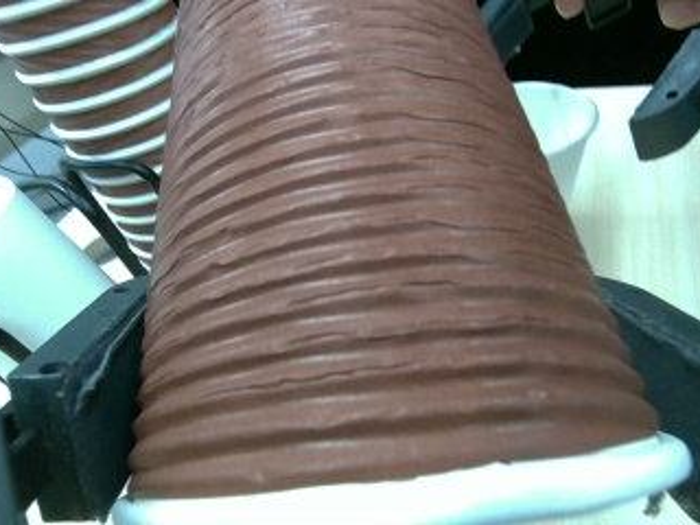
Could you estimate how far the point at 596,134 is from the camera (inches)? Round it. It's about 15in away.
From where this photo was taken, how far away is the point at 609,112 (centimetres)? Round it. That's 40cm.
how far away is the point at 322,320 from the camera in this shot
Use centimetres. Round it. It's 5cm away.
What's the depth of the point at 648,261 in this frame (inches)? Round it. 11in from the camera.
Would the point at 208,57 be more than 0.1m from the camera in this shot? no
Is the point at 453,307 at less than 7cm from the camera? yes
